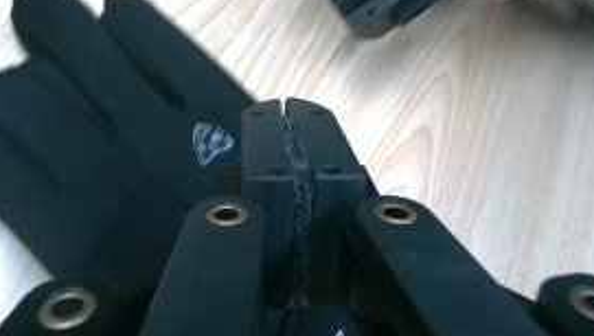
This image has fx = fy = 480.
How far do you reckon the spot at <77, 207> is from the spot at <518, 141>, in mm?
211

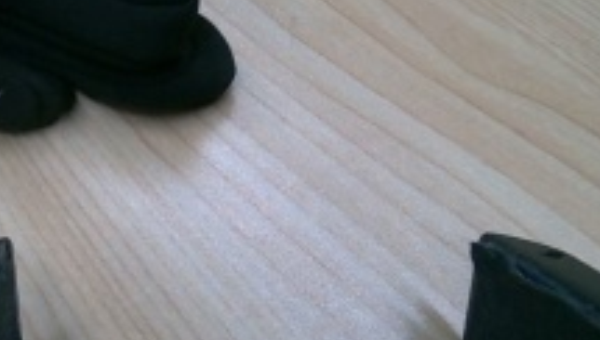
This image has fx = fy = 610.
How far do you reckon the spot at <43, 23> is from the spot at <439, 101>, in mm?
85

